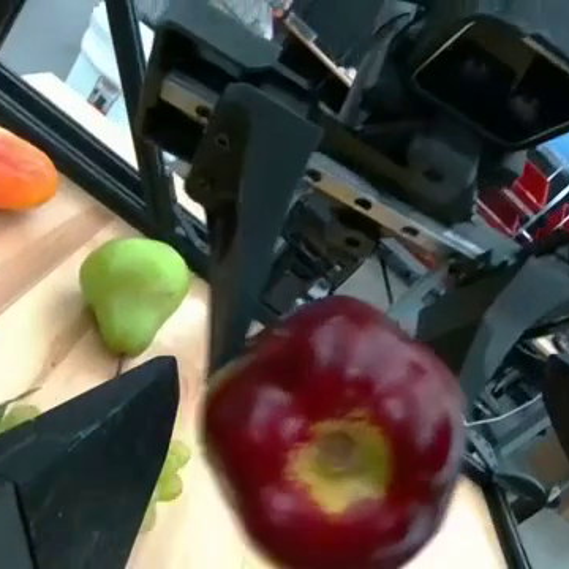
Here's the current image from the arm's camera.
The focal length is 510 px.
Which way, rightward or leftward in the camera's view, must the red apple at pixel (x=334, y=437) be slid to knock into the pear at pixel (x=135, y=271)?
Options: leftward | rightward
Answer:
leftward
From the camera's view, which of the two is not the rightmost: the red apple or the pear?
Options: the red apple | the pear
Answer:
the pear
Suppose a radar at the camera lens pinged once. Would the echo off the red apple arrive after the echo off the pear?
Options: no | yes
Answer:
no
